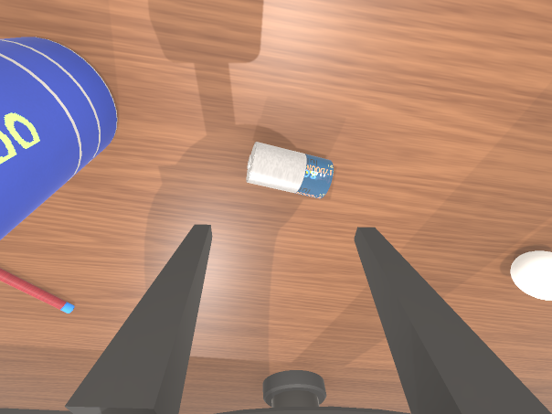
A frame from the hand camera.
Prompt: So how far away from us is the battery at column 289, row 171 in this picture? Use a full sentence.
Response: The distance from the camera to the battery at column 289, row 171 is 158 millimeters.

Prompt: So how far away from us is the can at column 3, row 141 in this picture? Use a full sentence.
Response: The distance from the camera to the can at column 3, row 141 is 80 millimeters.

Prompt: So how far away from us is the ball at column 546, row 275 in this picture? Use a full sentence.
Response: The distance from the camera to the ball at column 546, row 275 is 223 millimeters.

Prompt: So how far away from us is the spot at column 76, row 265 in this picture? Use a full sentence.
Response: The distance from the camera to the spot at column 76, row 265 is 227 millimeters.

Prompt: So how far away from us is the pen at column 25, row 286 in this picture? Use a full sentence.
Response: The distance from the camera to the pen at column 25, row 286 is 230 millimeters.

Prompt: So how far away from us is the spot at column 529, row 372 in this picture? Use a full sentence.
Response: The distance from the camera to the spot at column 529, row 372 is 400 millimeters.

